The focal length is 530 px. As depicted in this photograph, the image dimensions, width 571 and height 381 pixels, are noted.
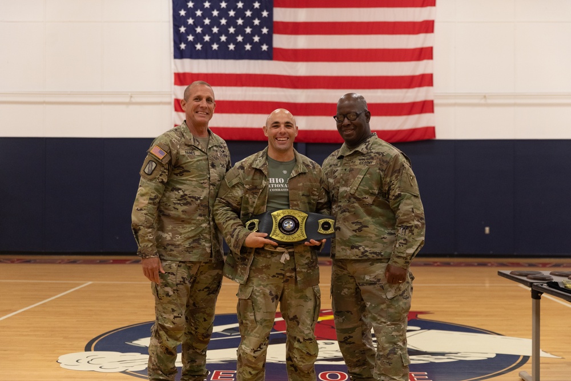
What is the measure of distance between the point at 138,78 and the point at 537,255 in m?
9.00

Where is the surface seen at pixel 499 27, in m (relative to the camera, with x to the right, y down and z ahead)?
(4.36, -3.31, 10.70)

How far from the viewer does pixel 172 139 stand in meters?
3.49

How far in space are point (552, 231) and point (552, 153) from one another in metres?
1.58

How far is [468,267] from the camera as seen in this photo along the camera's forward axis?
32.1ft

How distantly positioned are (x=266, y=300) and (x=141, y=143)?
8467 millimetres

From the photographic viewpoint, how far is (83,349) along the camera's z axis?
184 inches

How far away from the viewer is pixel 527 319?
233 inches

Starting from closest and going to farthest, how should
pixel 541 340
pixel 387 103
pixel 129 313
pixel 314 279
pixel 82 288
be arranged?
pixel 314 279, pixel 541 340, pixel 129 313, pixel 82 288, pixel 387 103

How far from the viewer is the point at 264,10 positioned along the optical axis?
10.6 meters

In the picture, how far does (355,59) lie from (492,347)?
7.09m

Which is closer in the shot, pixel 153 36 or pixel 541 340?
pixel 541 340

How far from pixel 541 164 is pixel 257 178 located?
363 inches

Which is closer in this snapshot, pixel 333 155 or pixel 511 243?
pixel 333 155

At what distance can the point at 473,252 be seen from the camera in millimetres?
10812

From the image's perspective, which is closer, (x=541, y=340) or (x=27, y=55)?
(x=541, y=340)

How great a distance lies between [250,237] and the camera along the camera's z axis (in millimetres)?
3131

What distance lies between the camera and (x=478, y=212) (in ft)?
35.5

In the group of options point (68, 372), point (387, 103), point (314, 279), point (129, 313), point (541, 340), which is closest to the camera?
point (314, 279)

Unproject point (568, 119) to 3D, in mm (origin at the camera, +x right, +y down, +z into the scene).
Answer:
(5772, -1456, 10727)

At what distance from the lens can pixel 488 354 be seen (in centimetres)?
458

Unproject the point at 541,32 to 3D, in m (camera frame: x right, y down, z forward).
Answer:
(5.22, -3.21, 10.71)

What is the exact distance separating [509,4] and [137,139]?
811 centimetres
